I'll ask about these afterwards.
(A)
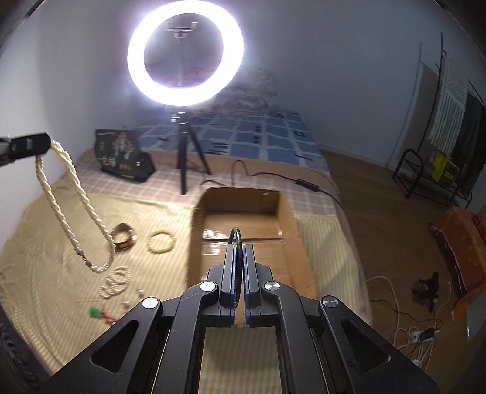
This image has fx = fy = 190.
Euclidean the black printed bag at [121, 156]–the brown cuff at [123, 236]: 25.4 centimetres
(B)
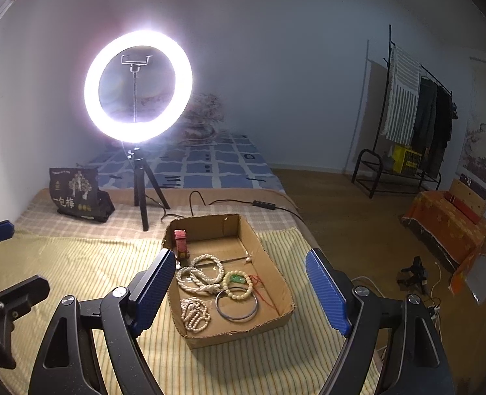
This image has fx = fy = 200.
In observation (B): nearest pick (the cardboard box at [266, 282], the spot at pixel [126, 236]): the cardboard box at [266, 282]
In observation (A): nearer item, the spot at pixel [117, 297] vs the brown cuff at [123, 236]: the spot at pixel [117, 297]
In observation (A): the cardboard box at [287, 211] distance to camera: 35.0 centimetres
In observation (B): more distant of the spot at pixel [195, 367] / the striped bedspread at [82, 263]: the striped bedspread at [82, 263]
